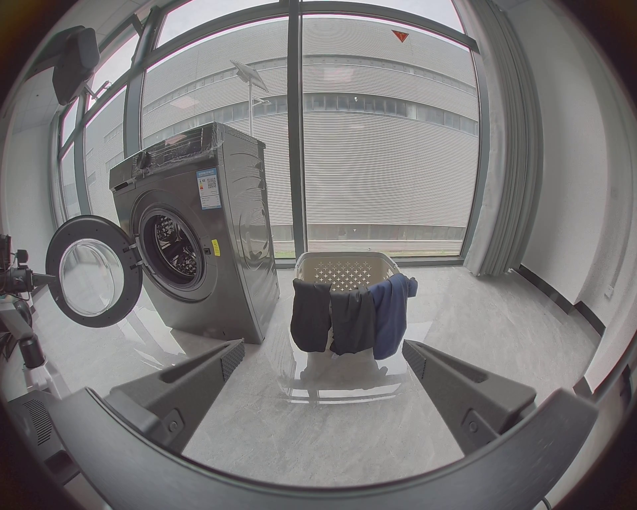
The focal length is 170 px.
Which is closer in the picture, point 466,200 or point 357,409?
point 357,409

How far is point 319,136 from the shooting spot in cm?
100.3

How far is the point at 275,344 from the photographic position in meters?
0.708

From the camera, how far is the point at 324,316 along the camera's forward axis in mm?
533

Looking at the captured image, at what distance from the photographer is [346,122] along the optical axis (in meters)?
0.958

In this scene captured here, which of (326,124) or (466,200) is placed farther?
(466,200)

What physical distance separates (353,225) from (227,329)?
1.041m

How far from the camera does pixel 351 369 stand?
1.945ft

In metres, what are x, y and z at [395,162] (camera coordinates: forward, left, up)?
(1.061, -0.538, 0.647)

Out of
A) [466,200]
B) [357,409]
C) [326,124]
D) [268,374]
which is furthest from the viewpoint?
[466,200]

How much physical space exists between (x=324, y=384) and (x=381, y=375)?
218 millimetres

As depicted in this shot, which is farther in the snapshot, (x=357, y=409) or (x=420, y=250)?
(x=420, y=250)

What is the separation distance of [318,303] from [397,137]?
3.917 feet

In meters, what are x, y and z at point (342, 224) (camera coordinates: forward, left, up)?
(1.266, -0.178, 0.224)

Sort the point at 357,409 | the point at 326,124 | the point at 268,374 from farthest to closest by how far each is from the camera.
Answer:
the point at 326,124, the point at 268,374, the point at 357,409

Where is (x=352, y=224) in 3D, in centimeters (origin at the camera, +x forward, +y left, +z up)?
(126.3, -25.0, 22.7)

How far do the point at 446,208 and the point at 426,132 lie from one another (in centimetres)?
61.4

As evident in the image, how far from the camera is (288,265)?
1.321m

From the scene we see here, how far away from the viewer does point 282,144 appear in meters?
1.001

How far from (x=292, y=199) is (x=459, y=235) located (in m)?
1.447

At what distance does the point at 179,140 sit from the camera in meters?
0.345

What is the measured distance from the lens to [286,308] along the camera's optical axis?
932mm

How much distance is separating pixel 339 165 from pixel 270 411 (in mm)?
1329
